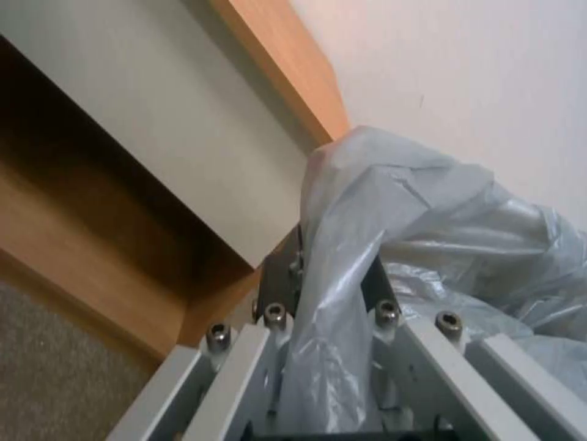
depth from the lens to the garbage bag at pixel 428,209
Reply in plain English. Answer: Along the camera's viewing axis, the garbage bag at pixel 428,209 is 12.7cm out.
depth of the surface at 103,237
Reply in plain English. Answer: Along the camera's viewing axis, the surface at 103,237 is 48.1cm out.
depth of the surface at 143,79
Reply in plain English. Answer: Along the camera's viewing axis, the surface at 143,79 is 27.6cm out.
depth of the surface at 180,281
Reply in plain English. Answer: Along the camera's viewing axis, the surface at 180,281 is 55.8cm out.
